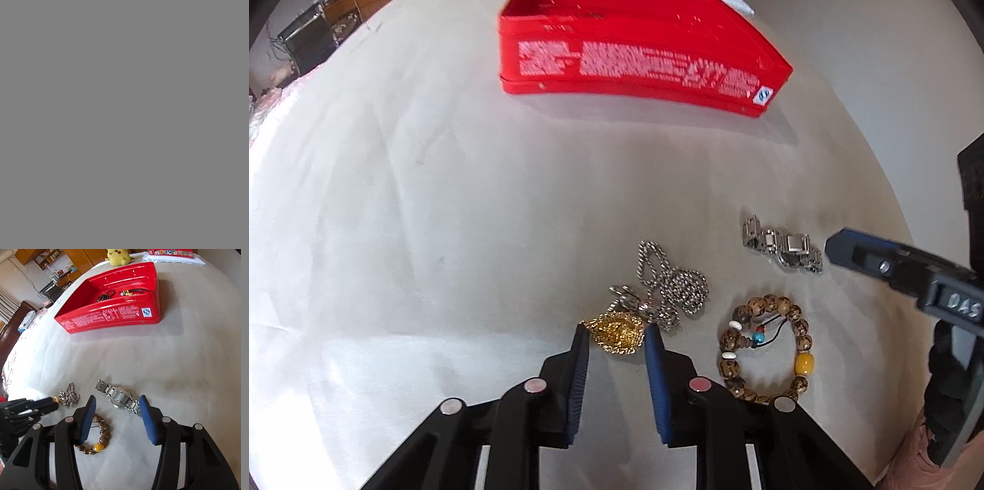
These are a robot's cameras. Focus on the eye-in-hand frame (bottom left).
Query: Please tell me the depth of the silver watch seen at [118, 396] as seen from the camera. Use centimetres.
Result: 15.3
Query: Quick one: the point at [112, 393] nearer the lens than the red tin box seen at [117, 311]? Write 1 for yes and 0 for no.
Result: 1
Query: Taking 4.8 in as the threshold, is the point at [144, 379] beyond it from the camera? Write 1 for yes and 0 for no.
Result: 1
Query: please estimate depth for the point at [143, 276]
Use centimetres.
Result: 27.0
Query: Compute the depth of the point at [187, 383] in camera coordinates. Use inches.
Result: 5.4
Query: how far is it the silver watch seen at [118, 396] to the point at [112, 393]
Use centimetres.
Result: 1.3
